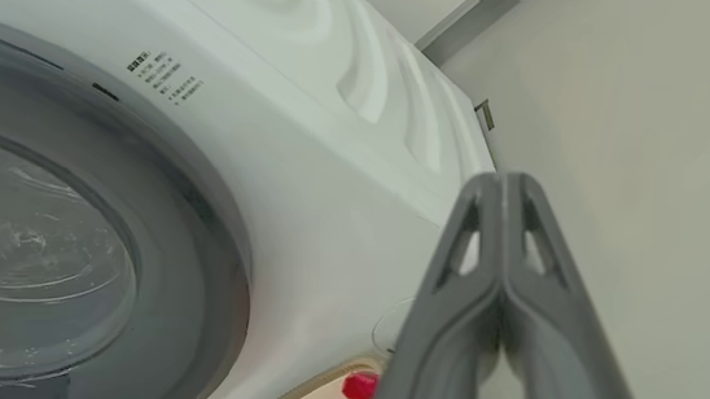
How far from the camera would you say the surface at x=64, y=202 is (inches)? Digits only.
23.7

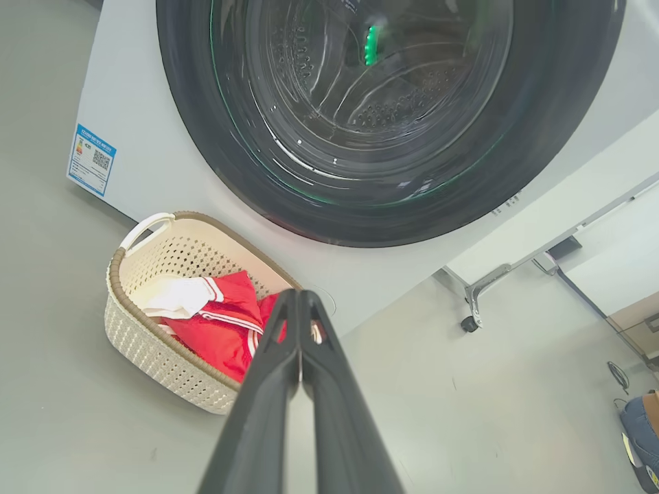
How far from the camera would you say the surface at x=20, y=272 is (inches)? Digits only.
14.7

